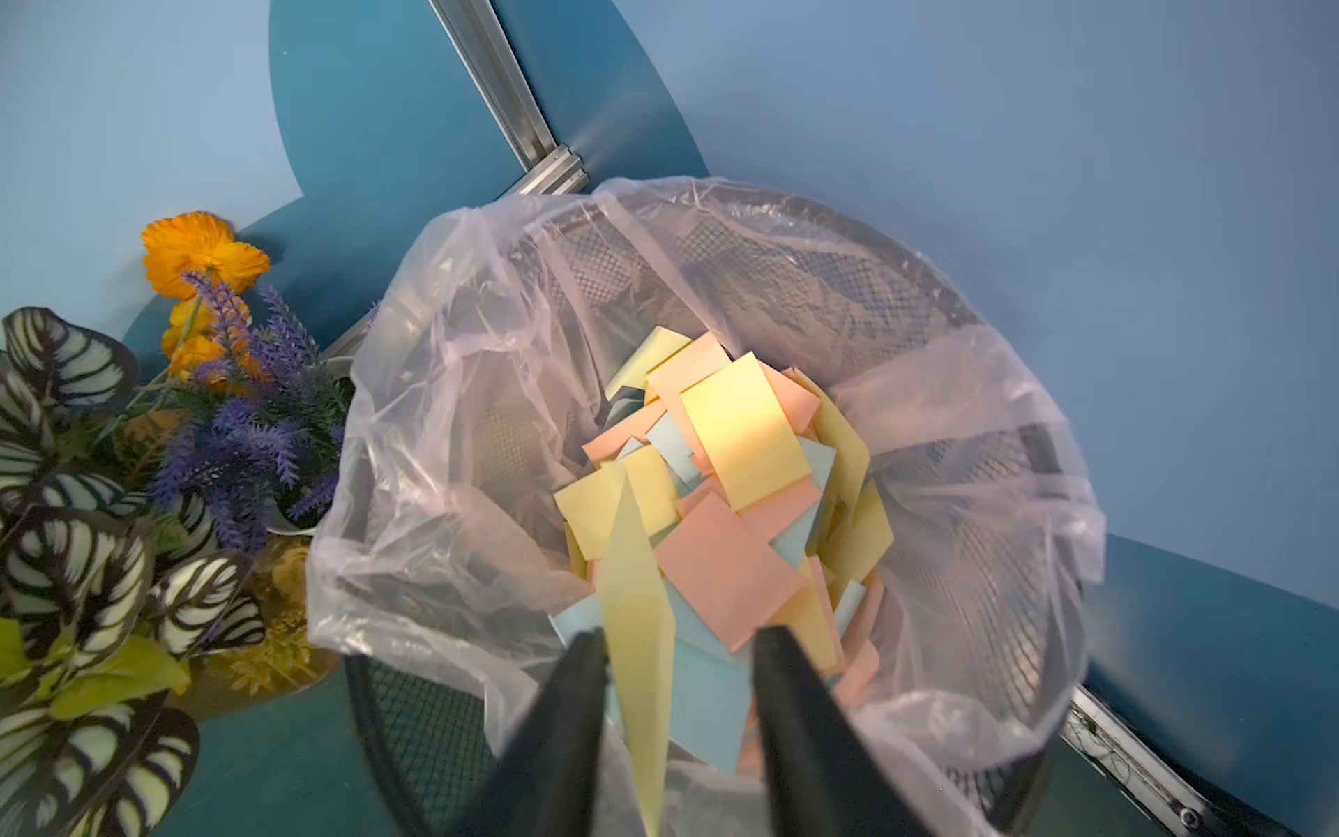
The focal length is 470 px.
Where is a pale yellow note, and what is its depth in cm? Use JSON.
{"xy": [862, 538], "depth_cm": 23.2}
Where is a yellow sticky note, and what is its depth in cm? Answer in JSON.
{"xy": [736, 416], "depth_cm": 24.8}
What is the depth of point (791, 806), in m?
0.066
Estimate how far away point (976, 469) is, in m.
0.163
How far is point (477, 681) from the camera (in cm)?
15.7
